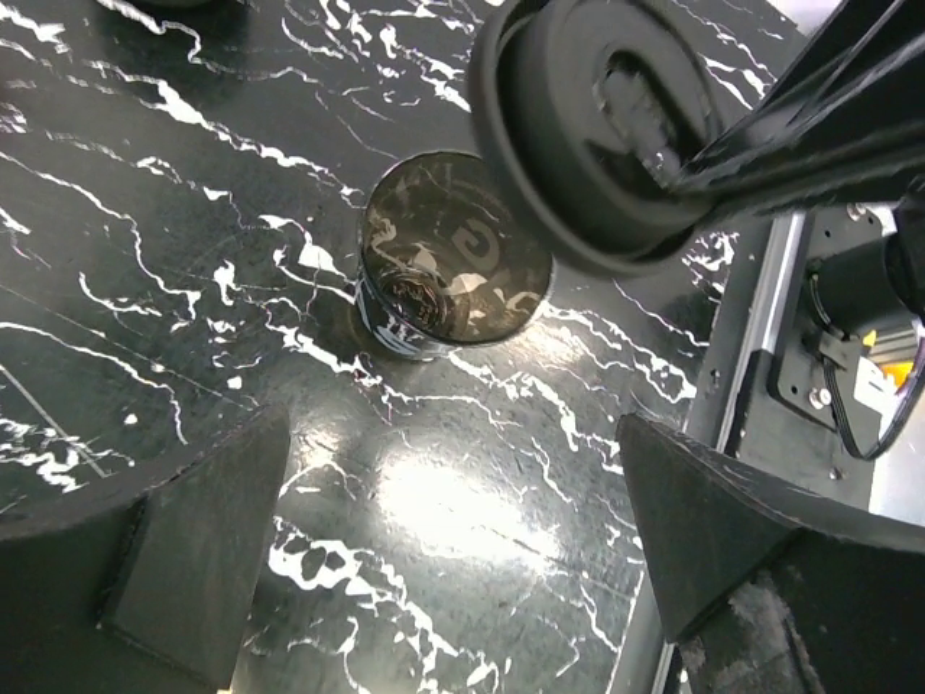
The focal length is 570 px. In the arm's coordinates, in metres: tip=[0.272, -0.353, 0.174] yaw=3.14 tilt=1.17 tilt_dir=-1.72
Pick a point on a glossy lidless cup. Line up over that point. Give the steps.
Glossy lidless cup: at (454, 275)
Going straight down, the gripper lands at: (361, 469)
Gap right in the image ≈ 0.048 m
Gap up in the image ≈ 0.115 m
Image right, in the arm's axes = (cos(yaw), sin(yaw)) = (cos(3.14), sin(3.14)) = (-1.000, 0.002)
Image up, in the arm's axes = (-sin(yaw), cos(yaw)) = (-0.002, -1.000)
Move = gap right * image right + gap up * image up = 0.048 * (-1.000, 0.002) + 0.115 * (-0.002, -1.000) = (-0.048, -0.115) m
Target = tip + move = (0.272, -0.353) + (-0.048, -0.115) = (0.224, -0.468) m
Distance to move = sqrt((-0.048)^2 + (-0.115)^2) = 0.125 m
Lined up to begin with (within 0.02 m)? 0.125 >= 0.02, so no
